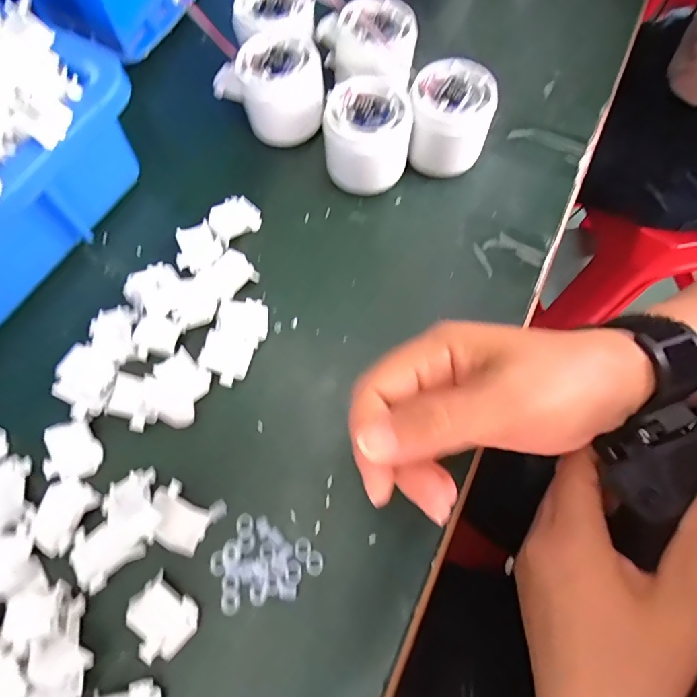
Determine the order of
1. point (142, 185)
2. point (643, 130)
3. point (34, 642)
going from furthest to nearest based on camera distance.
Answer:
point (643, 130), point (142, 185), point (34, 642)

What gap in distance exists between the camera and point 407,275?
30.4 cm

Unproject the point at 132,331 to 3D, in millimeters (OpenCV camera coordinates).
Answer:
(-136, -11, 282)

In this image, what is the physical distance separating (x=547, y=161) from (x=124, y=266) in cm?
31.7

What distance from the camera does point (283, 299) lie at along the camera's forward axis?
0.977 ft

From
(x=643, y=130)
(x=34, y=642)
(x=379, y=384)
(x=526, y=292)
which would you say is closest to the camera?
(x=379, y=384)

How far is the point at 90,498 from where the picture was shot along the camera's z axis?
0.25m

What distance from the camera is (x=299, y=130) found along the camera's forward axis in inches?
12.85

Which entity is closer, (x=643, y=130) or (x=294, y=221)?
(x=294, y=221)

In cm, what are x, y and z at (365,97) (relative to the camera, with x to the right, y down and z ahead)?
(1.1, -16.6, 29.7)

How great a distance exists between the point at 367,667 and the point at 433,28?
1.579ft

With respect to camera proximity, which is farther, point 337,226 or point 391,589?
point 337,226

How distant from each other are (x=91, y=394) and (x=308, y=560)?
0.523 ft

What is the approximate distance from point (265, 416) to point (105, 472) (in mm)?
94

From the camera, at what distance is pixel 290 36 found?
0.32 m

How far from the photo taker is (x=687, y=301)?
26.7 centimetres

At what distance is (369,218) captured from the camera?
32.2cm

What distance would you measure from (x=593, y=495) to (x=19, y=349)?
0.35 metres

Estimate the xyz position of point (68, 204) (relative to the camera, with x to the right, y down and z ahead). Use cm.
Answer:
(-16.8, -8.7, 26.9)

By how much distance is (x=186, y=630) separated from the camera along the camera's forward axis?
0.731 ft

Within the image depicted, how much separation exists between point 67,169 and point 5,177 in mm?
30

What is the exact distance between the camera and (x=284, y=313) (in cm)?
29.3

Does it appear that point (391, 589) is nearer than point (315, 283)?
Yes
